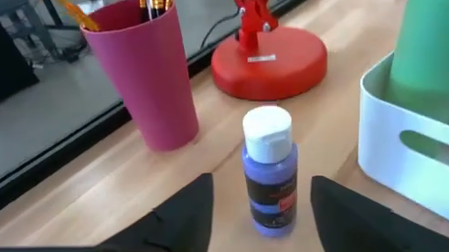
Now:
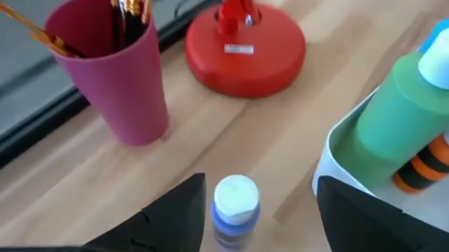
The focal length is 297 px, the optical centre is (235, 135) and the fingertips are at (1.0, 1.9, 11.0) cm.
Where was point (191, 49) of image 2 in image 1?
[216, 66]
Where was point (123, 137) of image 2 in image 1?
[154, 139]
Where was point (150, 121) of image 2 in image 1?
[180, 124]
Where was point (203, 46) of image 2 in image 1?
[227, 61]
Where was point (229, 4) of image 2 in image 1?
[246, 17]
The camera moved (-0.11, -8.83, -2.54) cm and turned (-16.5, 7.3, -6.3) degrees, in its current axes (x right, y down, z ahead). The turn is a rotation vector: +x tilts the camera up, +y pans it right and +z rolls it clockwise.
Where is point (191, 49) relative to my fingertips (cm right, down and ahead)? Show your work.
In image 1: (216, 66)
Lens distortion: small
Without the rotation = (216, 66) rotated by (16.5, -7.3, 6.3) degrees = (187, -40)
Disparity in y = -40 - 49 = -89 px
Pixels from centre = -40 - 135 = -175 px
Depth = (focal length · move down - pixels from centre · move ahead) / disparity = (297 · (-8.83) - (-175) · (-2.54)) / (-89) = (-2622.51 - 444.5) / (-89) = -3067.01 / (-89) = 34.5 cm
Right of the camera = (x - centre x) · depth / focal length = (191 - 235) · 34.5 / 297 = -5.1 cm
Down from the camera = (y - centre y) · depth / focal length = (49 - 135) · 34.5 / 297 = -10.0 cm
From the fingertips = (right, down, depth) - fingertips = (-5.1, -10.0, 34.5) - (1.0, 1.9, 11.0) = (-6.1, -11.9, 23.5) cm
Is that point where the fingertips would close? no
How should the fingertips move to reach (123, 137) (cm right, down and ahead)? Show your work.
In image 1: (154, 139)
Lens distortion: small
Without the rotation = (154, 139) rotated by (16.5, -7.3, 6.3) degrees = (112, 37)
Disparity in y = 37 - 137 = -100 px
Pixels from centre = 37 - 135 = -98 px
Depth = (focal length · move down - pixels from centre · move ahead) / disparity = (297 · (-8.83) - (-98) · (-2.54)) / (-100) = (-2622.51 - 248.92) / (-100) = -2871.43 / (-100) = 28.7 cm
Right of the camera = (x - centre x) · depth / focal length = (123 - 235) · 28.7 / 297 = -10.8 cm
Down from the camera = (y - centre y) · depth / focal length = (137 - 135) · 28.7 / 297 = 0.2 cm
From the fingertips = (right, down, depth) - fingertips = (-10.8, 0.2, 28.7) - (1.0, 1.9, 11.0) = (-11.8, -1.7, 17.7) cm
Is that point where the fingertips would close? no
